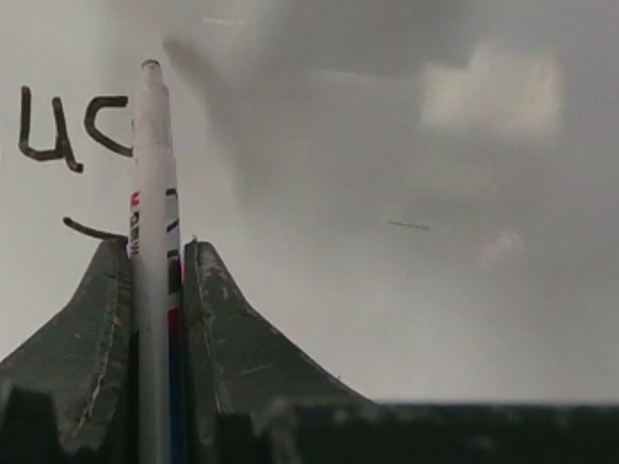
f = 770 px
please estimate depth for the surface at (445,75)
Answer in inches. I'd estimate 7.1 inches.
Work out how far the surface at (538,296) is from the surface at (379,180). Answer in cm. Somewhere around 5.1 centimeters.
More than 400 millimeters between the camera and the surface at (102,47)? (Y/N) N
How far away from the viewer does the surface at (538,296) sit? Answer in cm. 21.1 centimeters from the camera.
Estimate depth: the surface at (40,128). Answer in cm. 20.2 centimeters or so.
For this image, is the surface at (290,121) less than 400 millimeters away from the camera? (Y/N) Y
